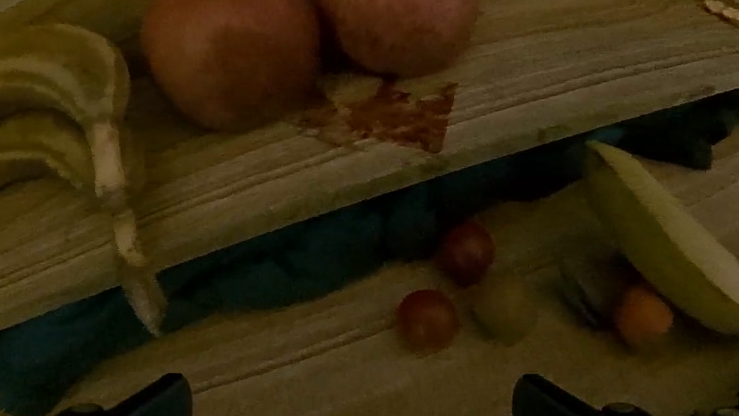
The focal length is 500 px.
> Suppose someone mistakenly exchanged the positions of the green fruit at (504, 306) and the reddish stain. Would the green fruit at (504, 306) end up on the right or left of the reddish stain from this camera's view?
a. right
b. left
b. left
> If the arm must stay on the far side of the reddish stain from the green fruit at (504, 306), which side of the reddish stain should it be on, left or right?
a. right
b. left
b. left
